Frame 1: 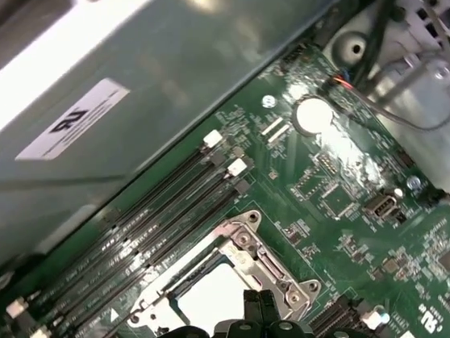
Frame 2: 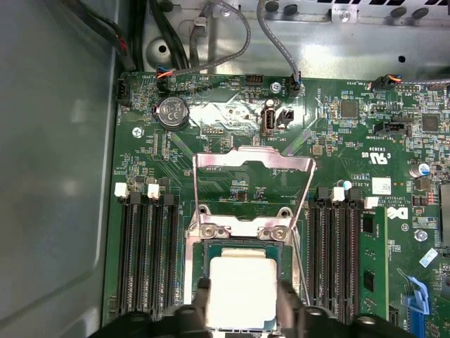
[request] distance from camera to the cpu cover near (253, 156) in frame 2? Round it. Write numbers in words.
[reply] Fourteen centimetres.
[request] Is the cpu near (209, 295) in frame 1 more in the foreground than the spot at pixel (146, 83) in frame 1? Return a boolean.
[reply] False
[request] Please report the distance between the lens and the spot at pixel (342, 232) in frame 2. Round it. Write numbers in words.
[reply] Eighteen centimetres.
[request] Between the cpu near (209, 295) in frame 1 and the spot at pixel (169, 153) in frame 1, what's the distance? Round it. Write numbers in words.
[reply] Nine centimetres.
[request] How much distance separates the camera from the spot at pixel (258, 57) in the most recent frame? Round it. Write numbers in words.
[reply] Twenty-one centimetres.
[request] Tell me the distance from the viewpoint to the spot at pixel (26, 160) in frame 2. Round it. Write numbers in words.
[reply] Eleven centimetres.
